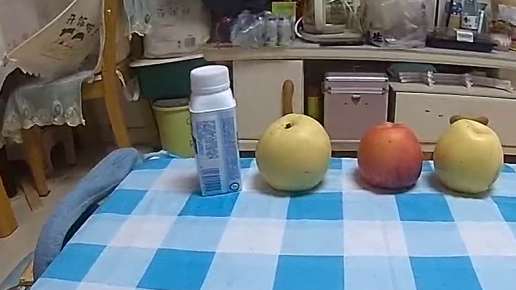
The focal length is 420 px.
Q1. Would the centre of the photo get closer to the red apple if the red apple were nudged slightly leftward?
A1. yes

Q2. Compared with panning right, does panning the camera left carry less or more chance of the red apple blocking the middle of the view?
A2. less

